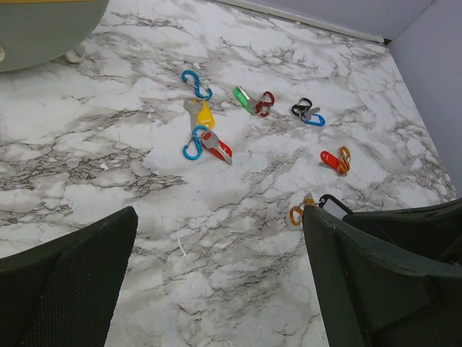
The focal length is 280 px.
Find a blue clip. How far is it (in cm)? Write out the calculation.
Location: (195, 86)
Endpoints: (183, 71), (209, 98)
Apparent size = √((209 - 183)² + (98 - 71)²) = 37 px
True size ≈ 5.4 cm
Depth = focal length × true size / apparent size = 280 × 5.4 / 37 = 40.9 cm
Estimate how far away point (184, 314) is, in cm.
28.0
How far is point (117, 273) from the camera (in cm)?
12.2
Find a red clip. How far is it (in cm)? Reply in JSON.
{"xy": [262, 104], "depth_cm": 42.5}
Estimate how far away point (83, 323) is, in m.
0.09
